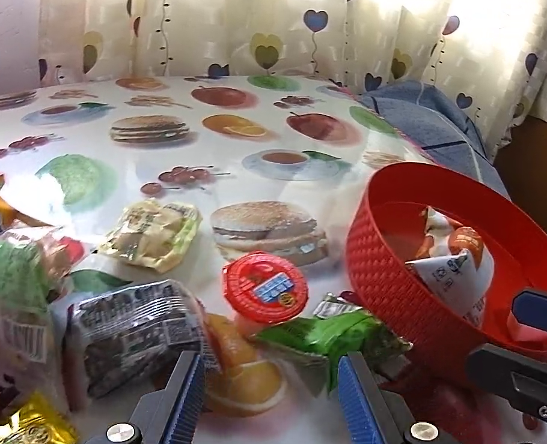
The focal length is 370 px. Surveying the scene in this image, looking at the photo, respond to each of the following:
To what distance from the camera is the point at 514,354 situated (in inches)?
4.99

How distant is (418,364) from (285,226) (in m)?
0.146

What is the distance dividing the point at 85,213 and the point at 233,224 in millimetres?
118

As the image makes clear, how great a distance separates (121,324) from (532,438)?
0.272 meters

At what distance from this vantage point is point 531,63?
2.312 ft

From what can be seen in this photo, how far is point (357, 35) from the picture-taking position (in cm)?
67.0

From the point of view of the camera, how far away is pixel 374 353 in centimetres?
18.4

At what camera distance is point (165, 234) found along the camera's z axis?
0.767 feet

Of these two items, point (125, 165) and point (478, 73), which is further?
point (478, 73)

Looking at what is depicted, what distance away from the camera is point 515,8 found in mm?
627

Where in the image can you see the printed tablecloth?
(289, 153)

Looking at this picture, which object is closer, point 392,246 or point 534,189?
point 392,246

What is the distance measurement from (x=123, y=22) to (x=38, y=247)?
48.3 centimetres

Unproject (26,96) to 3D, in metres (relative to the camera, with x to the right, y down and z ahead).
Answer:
(-0.363, -0.200, 0.440)

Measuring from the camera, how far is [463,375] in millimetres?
189

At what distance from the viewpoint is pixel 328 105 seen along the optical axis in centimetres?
53.7

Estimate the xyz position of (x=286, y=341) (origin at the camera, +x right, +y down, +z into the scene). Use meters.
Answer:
(0.007, 0.059, 0.176)
